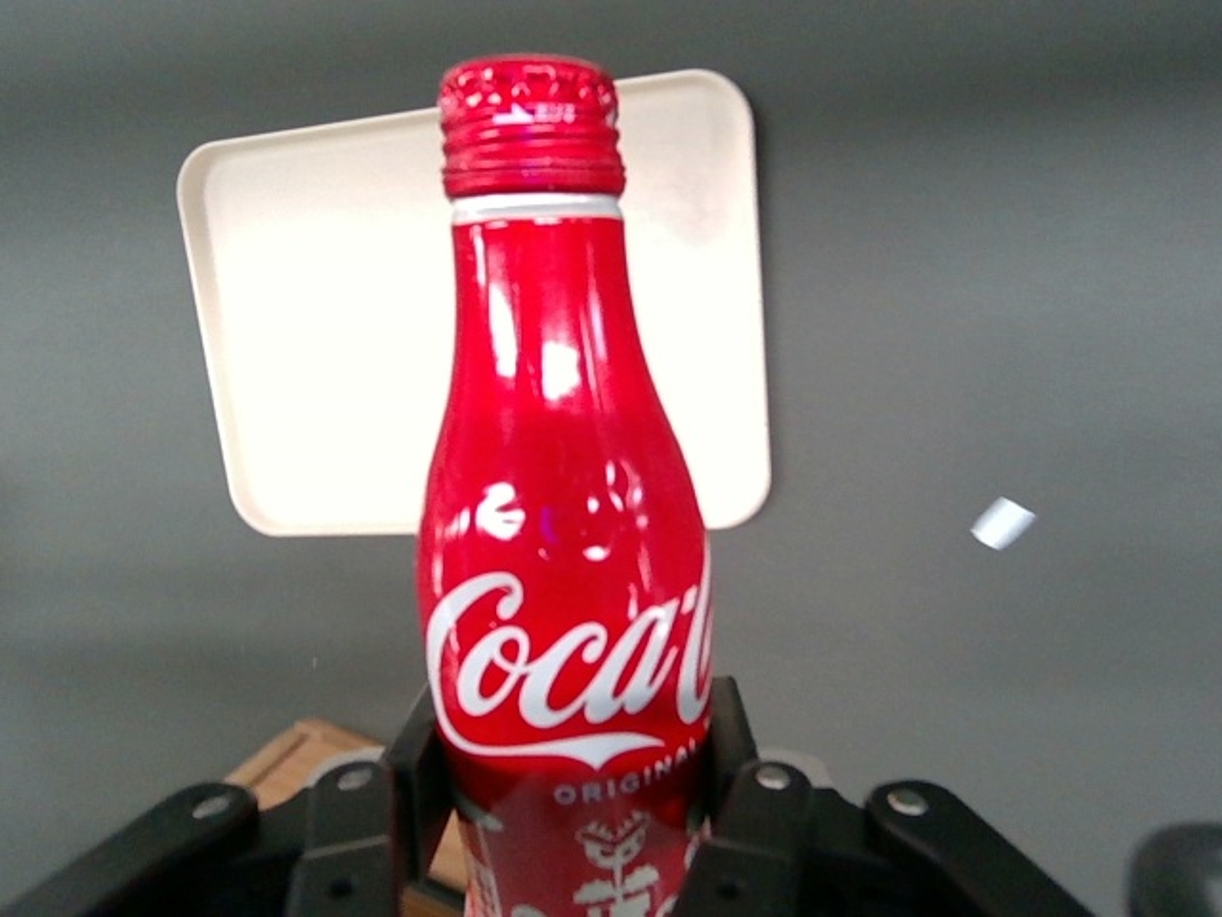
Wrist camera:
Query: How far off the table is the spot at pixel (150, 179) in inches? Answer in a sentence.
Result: Its height is 0.0 inches.
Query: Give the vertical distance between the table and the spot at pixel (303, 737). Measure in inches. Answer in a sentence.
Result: It's 0.7 inches up.
